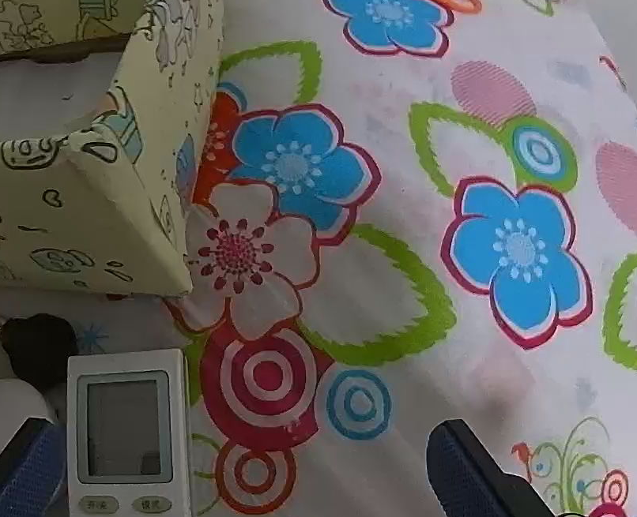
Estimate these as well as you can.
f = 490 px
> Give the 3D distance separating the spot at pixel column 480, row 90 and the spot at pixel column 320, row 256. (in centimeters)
Estimated: 14.5 cm.
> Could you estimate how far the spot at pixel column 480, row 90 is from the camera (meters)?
The camera is 0.258 m from the spot at pixel column 480, row 90.
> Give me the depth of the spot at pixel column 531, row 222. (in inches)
Close to 8.8 in.
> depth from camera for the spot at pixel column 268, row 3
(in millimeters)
Its depth is about 280 mm.
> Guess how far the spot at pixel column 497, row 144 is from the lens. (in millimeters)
242 mm from the camera.
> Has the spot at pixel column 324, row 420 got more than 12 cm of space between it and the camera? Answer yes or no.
yes
